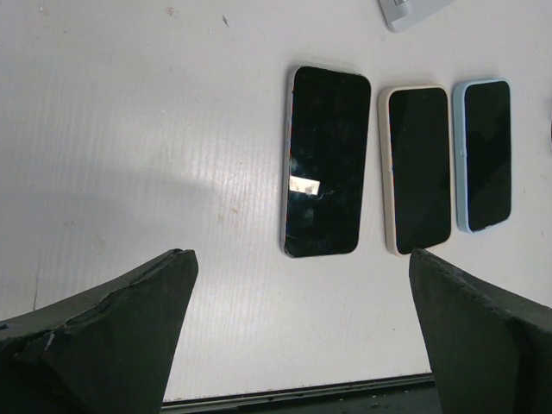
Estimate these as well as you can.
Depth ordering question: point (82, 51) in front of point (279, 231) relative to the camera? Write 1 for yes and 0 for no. 1
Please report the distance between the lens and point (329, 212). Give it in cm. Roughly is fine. About 30 cm
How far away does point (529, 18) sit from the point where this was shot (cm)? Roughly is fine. About 38 cm
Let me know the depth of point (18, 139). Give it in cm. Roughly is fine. About 22 cm
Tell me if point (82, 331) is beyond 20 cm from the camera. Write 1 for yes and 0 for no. 0
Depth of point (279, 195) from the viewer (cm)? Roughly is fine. About 29 cm
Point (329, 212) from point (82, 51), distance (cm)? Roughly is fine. About 19 cm
